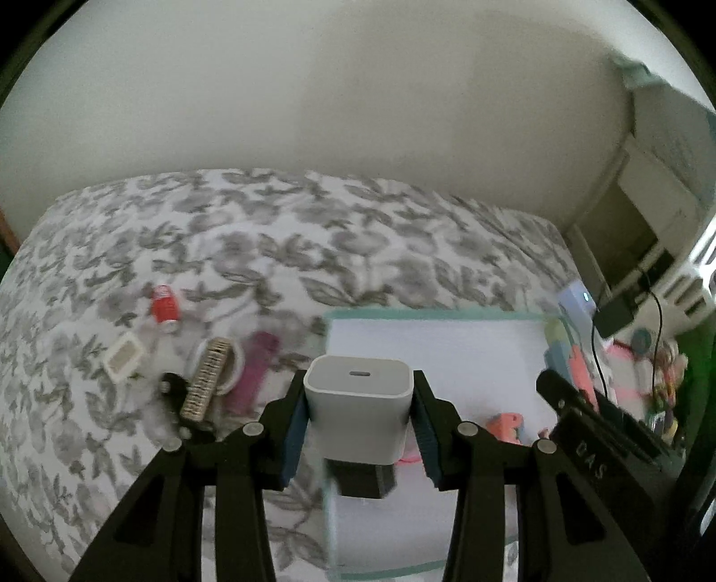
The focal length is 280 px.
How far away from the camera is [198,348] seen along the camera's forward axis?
20.9 centimetres

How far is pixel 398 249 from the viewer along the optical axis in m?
0.336

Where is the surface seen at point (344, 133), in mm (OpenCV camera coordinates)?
(-20, -289, 391)

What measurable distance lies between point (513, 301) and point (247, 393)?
324 millimetres

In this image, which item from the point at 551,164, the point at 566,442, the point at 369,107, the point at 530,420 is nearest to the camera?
the point at 566,442

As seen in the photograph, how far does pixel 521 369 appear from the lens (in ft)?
0.867

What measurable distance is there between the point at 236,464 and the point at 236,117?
501mm

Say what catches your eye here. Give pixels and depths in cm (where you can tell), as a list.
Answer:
- red bottle (164, 307): 23.7 cm
- white charger block (358, 413): 9.8 cm
- woven band (207, 384)
- magenta stick (254, 371): 22.9 cm

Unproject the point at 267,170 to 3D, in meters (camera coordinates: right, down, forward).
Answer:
(-0.151, -0.232, 0.406)

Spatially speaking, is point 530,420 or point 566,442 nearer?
point 566,442

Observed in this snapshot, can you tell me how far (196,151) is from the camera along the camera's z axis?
0.396m

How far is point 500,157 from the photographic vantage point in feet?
1.299

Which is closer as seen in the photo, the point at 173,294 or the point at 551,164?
the point at 173,294

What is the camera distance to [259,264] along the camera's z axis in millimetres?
300

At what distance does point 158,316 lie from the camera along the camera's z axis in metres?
0.231

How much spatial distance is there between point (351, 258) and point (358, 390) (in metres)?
0.237

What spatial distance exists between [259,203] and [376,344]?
0.263 meters

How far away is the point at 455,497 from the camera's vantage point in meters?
0.190
